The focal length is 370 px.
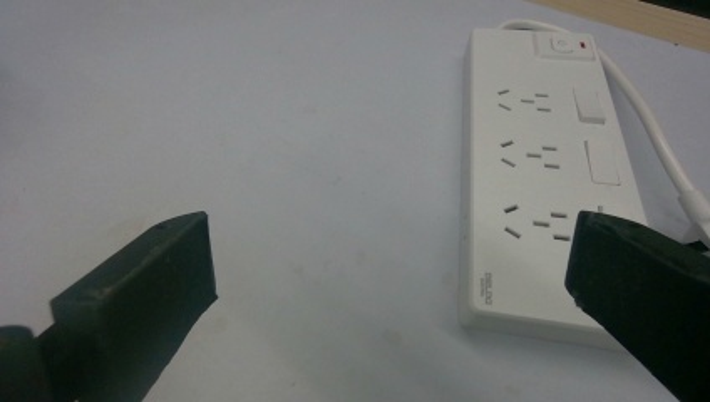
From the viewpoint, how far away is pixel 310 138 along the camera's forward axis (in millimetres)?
253

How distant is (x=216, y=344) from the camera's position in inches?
7.12

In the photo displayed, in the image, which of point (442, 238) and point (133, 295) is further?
point (442, 238)

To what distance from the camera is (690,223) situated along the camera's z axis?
18.2cm

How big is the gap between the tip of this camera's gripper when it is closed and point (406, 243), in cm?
9.8

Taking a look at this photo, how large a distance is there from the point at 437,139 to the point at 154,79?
0.765ft

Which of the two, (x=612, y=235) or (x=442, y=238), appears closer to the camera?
(x=612, y=235)

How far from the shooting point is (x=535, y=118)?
218mm

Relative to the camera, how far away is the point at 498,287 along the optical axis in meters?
0.166

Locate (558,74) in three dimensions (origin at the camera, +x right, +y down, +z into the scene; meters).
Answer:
(0.134, -0.083, 0.238)

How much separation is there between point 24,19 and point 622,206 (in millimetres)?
525

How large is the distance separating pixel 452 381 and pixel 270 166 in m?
0.164

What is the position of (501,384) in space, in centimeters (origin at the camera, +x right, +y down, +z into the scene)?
(6.7, 8.4, 16.5)

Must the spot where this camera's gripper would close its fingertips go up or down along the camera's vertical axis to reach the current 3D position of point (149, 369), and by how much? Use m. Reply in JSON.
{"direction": "down", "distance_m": 0.025}

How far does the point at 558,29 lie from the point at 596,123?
4.91 inches

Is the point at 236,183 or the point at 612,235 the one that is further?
the point at 236,183

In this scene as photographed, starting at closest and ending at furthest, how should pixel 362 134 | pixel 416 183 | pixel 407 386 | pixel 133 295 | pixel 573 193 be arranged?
pixel 133 295 < pixel 407 386 < pixel 573 193 < pixel 416 183 < pixel 362 134

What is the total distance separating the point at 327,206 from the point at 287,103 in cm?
9.9

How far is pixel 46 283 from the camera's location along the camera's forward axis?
0.665 feet

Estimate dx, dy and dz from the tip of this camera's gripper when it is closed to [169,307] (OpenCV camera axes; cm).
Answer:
(-4.5, 1.5, -4.0)

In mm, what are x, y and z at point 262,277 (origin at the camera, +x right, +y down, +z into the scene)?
(-50, 42, 199)

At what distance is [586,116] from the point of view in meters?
0.214

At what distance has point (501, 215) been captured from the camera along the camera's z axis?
0.186 metres

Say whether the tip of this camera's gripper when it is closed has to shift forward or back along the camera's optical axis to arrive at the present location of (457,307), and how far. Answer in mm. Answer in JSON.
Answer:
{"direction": "forward", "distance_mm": 72}

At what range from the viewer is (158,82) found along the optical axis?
294 millimetres

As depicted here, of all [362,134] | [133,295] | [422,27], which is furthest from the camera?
[422,27]

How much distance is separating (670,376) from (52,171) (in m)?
0.326
